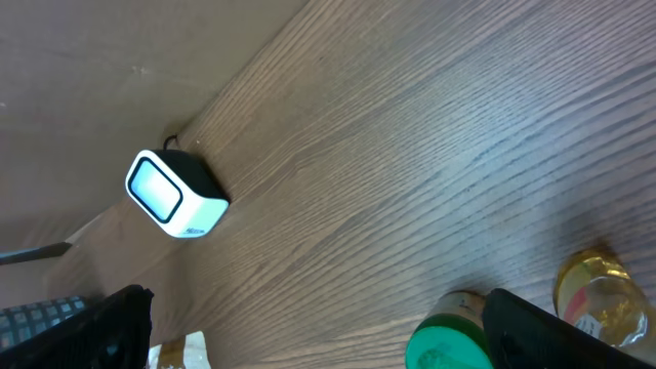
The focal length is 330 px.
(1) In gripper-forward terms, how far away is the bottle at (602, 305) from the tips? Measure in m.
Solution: 0.079 m
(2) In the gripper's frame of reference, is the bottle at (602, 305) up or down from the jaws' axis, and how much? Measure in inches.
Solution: 3.1 in down
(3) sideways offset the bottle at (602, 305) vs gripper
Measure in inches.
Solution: 6.5 in right
